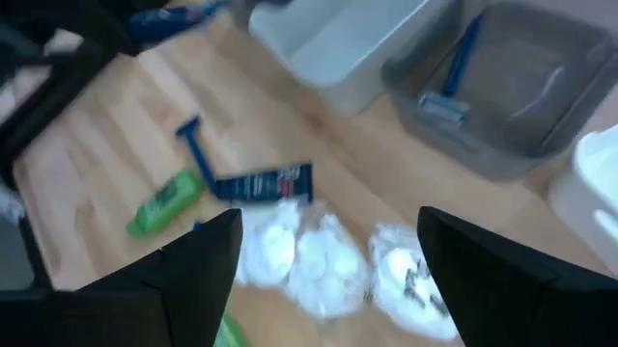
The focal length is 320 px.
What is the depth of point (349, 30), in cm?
37.5
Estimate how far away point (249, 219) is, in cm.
32.3
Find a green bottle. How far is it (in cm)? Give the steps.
Pixel: (179, 193)
Endpoints: (132, 233), (197, 177)
Size in pixels = √((197 − 132)² + (233 − 177)²) = 86 px
Physical size ≈ 10.1 cm
Distance from the camera = focal length × physical size ÷ size in pixels = 320 × 10.1 ÷ 86 = 37.6 cm
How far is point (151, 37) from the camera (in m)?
0.254
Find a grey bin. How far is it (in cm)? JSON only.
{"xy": [539, 77], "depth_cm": 28.7}
